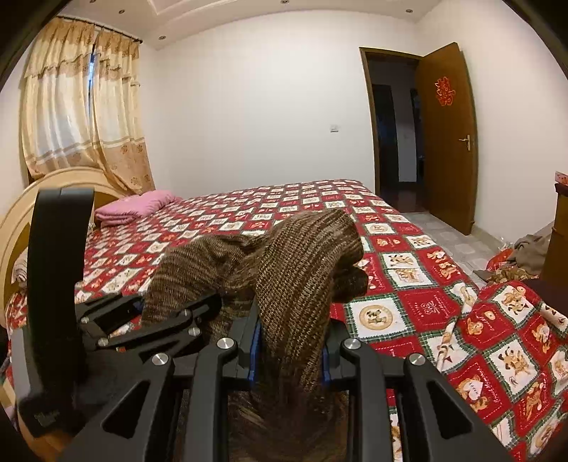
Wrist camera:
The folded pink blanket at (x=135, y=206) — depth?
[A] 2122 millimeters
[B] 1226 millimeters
B
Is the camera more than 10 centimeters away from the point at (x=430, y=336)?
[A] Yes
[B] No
A
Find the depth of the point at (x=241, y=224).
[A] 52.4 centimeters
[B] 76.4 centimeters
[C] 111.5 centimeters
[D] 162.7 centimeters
B
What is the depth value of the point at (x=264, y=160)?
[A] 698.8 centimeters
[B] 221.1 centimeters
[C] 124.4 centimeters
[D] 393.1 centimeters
B
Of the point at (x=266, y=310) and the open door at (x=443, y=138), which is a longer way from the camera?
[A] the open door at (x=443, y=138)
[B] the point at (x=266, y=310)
A
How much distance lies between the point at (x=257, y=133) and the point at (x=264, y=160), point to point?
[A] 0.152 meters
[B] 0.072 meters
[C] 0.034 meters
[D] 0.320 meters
D
